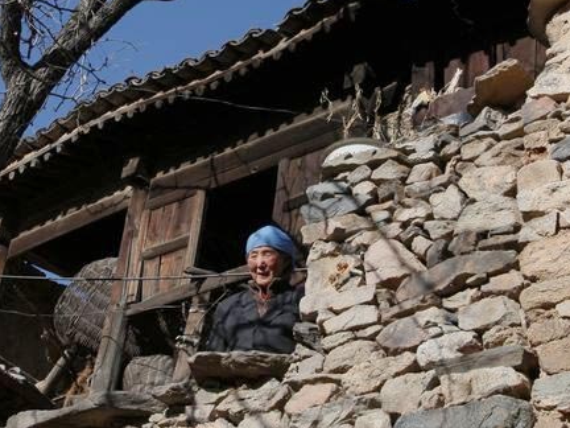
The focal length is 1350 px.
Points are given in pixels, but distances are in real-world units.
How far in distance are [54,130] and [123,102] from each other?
2.35ft

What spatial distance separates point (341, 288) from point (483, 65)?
8.89ft

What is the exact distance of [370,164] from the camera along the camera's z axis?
18.0 ft

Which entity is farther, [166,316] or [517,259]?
[166,316]

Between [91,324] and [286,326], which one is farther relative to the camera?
[91,324]

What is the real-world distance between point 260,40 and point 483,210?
3.31 meters

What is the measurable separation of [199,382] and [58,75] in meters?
2.12

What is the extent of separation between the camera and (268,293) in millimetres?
6120

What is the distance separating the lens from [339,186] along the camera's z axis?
18.0 ft

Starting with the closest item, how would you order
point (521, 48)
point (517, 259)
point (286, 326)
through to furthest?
point (517, 259) < point (286, 326) < point (521, 48)

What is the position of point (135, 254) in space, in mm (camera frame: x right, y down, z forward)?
(-936, 252, 8417)

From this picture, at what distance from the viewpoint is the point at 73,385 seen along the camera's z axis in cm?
881

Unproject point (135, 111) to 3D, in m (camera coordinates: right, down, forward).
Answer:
(-0.95, -0.65, 8.50)

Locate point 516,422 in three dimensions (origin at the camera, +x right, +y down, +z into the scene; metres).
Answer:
(0.72, 0.65, 4.25)

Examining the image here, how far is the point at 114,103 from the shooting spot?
8.64 metres

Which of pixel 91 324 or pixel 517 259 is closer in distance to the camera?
pixel 517 259

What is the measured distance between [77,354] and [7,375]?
194cm

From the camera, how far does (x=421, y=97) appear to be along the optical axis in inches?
294

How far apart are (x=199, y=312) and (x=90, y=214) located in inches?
73.3

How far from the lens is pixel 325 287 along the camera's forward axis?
5.23 meters

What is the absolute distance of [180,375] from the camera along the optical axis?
748cm

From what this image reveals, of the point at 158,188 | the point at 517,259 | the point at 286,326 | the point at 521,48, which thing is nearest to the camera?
the point at 517,259

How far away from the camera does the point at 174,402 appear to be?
5.41 m
